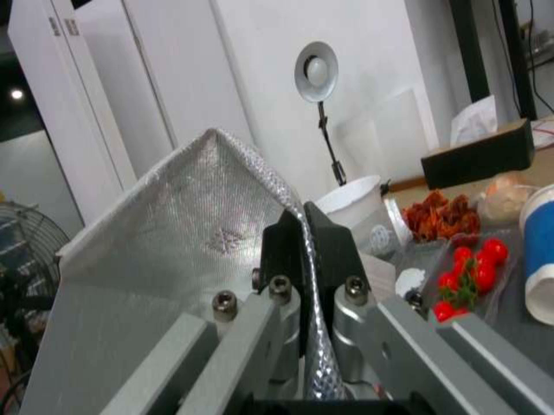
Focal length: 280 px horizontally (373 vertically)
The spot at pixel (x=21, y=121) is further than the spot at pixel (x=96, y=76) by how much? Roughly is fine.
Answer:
2.99 metres.
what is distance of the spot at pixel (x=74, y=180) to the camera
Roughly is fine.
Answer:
1.14 metres.
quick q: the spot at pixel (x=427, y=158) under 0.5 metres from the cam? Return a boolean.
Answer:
False
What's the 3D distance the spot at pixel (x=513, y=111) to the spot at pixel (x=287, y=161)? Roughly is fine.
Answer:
1.02 metres.
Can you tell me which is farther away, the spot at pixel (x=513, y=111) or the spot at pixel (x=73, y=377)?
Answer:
The spot at pixel (x=513, y=111).
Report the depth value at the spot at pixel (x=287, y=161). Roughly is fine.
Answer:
1.38 metres.
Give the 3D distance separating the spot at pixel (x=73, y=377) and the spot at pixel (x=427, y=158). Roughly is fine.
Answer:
0.82 metres.
